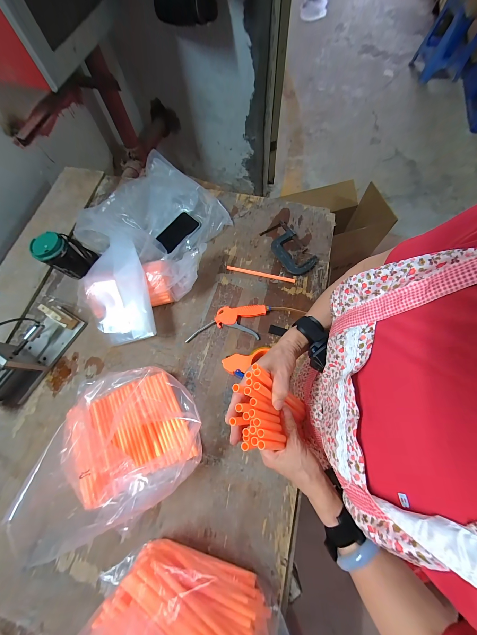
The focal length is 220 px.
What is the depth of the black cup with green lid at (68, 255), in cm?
65.0
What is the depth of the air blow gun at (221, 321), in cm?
62.0
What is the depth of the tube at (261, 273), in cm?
67.3
